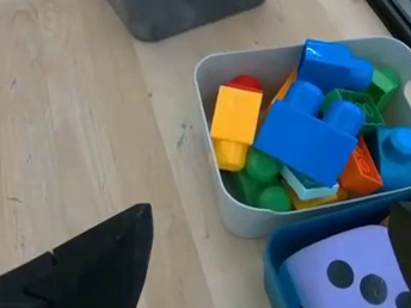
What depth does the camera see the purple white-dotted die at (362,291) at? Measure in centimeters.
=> 22
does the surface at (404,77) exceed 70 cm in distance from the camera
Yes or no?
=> no
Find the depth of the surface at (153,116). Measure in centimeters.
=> 38
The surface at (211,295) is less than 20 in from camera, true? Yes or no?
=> yes
